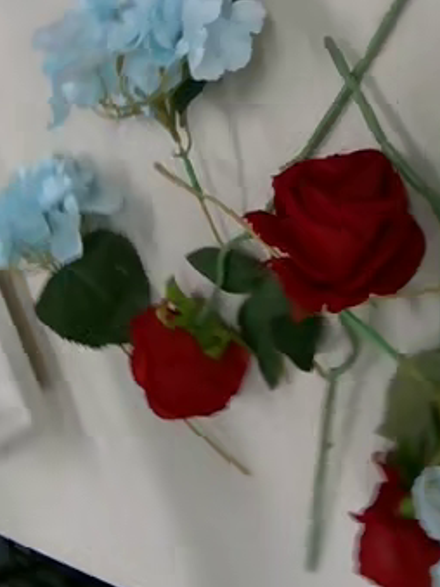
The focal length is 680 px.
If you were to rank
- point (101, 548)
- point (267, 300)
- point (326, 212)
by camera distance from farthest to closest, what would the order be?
point (101, 548) → point (267, 300) → point (326, 212)

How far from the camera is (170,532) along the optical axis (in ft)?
2.184

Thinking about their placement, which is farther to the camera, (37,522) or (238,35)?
(37,522)

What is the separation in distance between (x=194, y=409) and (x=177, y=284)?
0.332 ft

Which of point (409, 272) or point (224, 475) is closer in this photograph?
point (409, 272)

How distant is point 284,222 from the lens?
33.7 cm

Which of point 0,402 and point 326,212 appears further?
point 0,402

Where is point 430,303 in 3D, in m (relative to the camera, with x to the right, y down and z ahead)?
(0.116, 0.005, 0.372)

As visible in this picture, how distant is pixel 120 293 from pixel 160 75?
0.680ft

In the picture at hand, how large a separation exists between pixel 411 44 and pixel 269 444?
308mm

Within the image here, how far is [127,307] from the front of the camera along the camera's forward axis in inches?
20.84

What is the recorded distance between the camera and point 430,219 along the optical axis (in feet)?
1.149

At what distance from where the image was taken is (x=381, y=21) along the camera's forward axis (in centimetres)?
32.1

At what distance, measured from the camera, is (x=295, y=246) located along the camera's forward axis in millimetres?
337

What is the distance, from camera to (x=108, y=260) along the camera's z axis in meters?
0.524

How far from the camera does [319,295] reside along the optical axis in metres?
0.337

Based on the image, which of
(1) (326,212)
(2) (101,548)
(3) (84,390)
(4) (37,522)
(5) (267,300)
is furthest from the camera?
(4) (37,522)

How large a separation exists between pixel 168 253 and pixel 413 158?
219 mm

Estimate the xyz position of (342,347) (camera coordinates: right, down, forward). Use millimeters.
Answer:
(76, 33, 428)

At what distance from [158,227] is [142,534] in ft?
1.150

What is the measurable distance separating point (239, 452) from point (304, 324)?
0.534 feet

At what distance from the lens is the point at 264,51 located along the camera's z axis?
0.380m

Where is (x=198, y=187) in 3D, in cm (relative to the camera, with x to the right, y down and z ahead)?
(-1.4, -7.2, 45.7)
